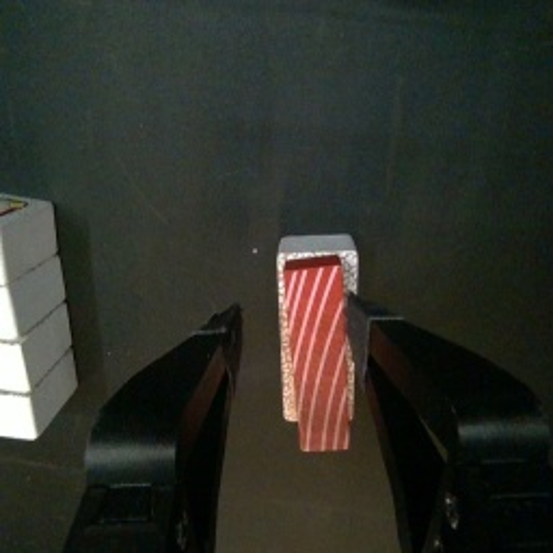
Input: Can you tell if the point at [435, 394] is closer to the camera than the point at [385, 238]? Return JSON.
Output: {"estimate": true}
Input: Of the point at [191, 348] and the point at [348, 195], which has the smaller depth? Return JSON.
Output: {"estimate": "point at [191, 348]"}
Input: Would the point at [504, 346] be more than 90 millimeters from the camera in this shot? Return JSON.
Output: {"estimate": true}
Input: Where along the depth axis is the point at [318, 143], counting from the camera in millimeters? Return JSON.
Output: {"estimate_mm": 151}
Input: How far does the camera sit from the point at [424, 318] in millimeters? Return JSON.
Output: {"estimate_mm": 167}
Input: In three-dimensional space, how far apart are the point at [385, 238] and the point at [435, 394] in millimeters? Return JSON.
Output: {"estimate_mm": 88}
